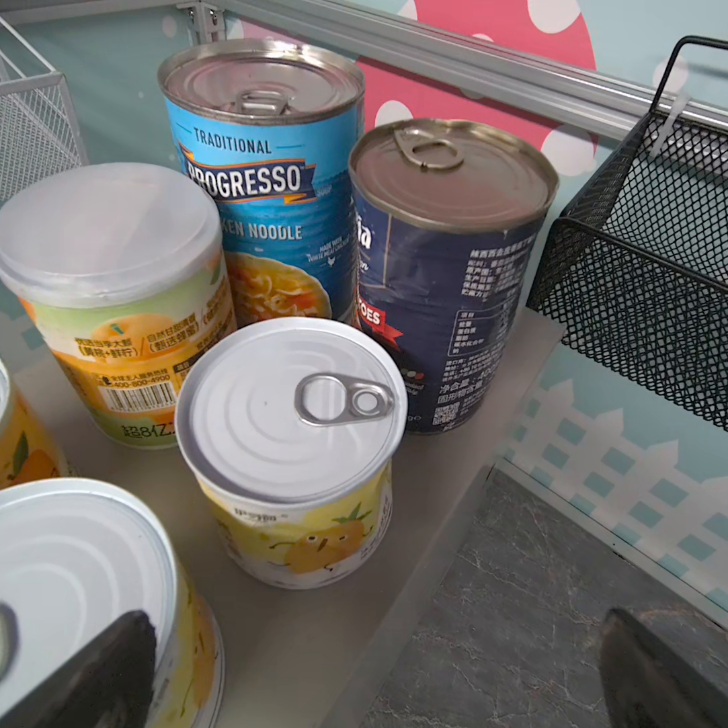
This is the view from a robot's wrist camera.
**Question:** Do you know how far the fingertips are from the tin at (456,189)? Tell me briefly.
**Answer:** Distance from the fingertips to the tin at (456,189): 13.1 centimeters.

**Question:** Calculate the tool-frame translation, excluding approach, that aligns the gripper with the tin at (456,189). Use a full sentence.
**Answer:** Go 3.0 centimeters to the right and 7.4 centimeters up.

